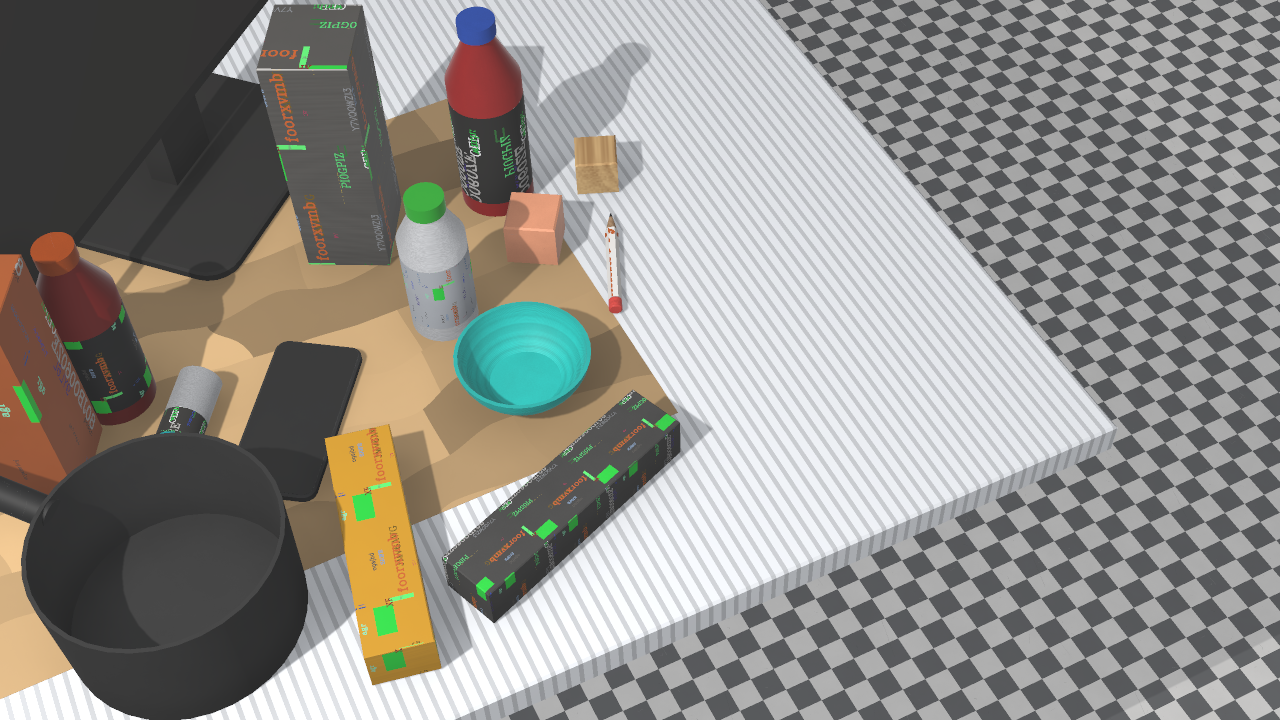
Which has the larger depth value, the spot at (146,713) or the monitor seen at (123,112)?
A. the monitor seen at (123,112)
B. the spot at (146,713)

A

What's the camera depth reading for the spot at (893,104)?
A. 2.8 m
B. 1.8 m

A

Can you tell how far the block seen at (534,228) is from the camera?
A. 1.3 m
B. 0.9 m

A

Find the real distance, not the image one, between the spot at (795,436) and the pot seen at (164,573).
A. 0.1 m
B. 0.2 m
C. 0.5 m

C

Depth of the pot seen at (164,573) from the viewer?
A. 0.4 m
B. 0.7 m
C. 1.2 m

C

